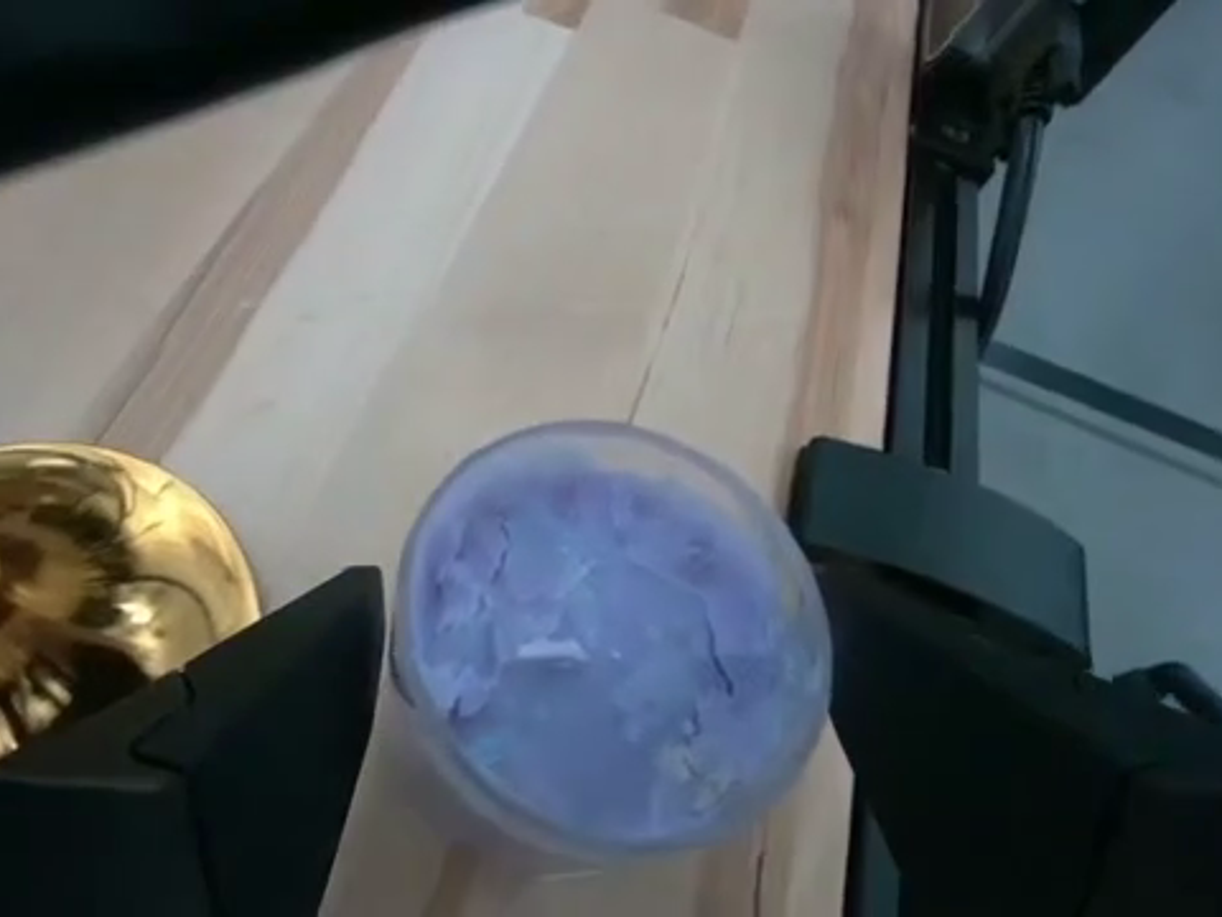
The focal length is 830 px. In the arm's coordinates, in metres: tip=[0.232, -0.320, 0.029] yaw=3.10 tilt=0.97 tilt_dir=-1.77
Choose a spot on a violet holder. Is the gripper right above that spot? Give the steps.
Violet holder: pixel (614, 635)
Going straight down, the gripper lands at: (603, 611)
Error right in the picture ≈ -0.002 m
Error up in the picture ≈ -0.008 m
Picture right, in the arm's axes = (cos(yaw), sin(yaw)) = (cos(3.10), sin(3.10)) = (-0.999, 0.042)
Picture up, in the arm's axes = (-sin(yaw), cos(yaw)) = (-0.042, -0.999)
Move = error right * picture right + error up * picture up = -0.002 * (-0.999, 0.042) + (-0.008) * (-0.042, -0.999) = (0.002, 0.008) m
Goal = tip + move = (0.232, -0.320) + (0.002, 0.008) = (0.234, -0.312) m
Distance to move = sqrt(0.002^2 + 0.008^2) = 0.008 m
Lined up (within 0.02 m)? 0.008 < 0.02, so yes
